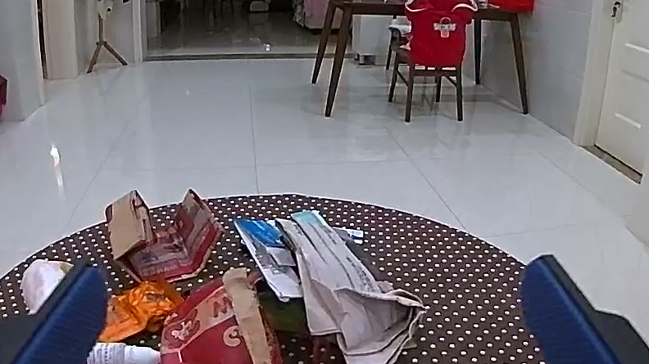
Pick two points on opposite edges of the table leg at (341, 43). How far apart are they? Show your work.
Physical size ≈ 69.1 cm
Endpoints: (332, 110), (347, 7)
Size in pixels = √((347 − 332)² + (110 − 7)²) = 104 px
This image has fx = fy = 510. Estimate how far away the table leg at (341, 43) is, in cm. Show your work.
Depth = focal length × physical size ÷ size in pixels = 510 × 69.1 ÷ 104 = 338.9 cm
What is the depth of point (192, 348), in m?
0.325
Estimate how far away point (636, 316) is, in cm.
136.6
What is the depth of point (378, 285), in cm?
40.1
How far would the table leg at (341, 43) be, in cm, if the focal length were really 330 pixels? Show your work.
Depth = focal length × physical size ÷ size in pixels = 330 × 69.1 ÷ 104 = 219.3 cm
